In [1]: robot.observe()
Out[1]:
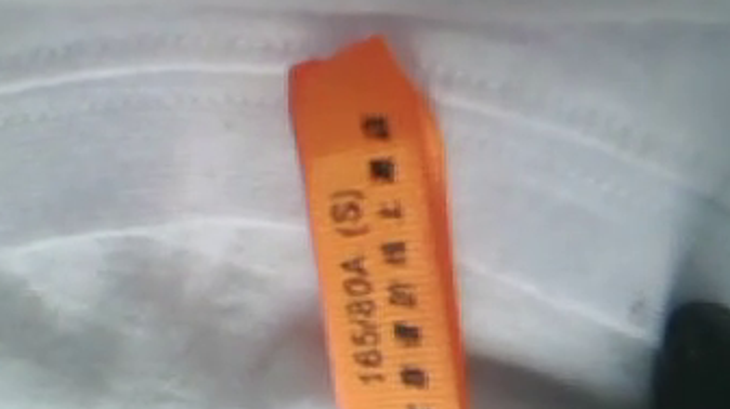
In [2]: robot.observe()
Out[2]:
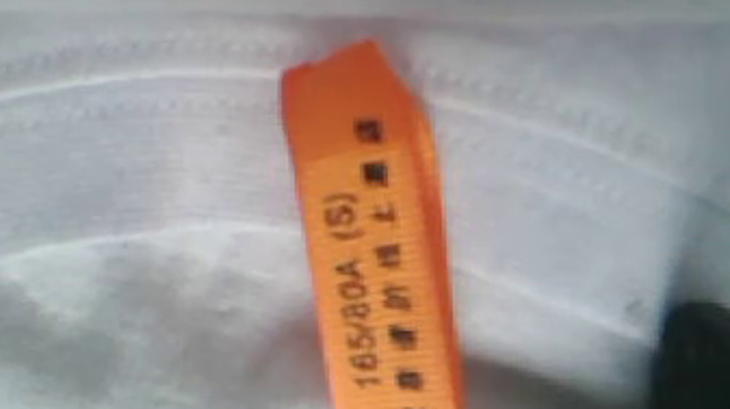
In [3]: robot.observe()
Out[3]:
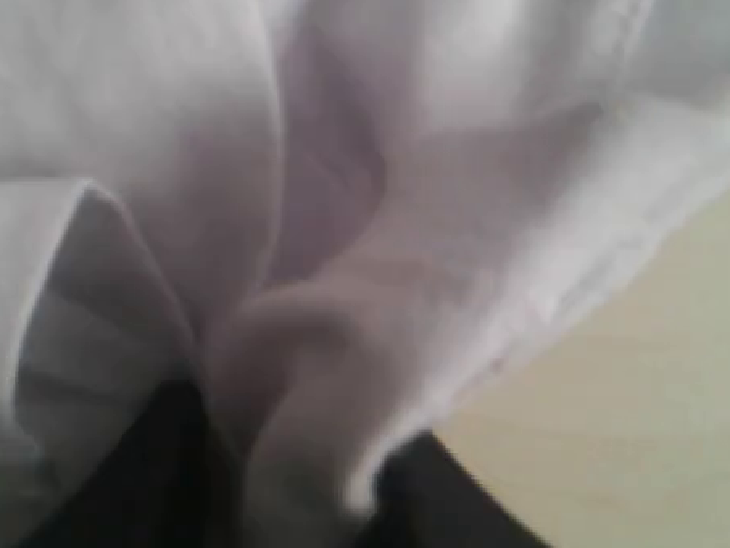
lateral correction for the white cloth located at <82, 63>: left
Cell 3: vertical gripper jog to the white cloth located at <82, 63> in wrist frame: 5 cm up
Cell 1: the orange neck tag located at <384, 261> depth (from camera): 11 cm
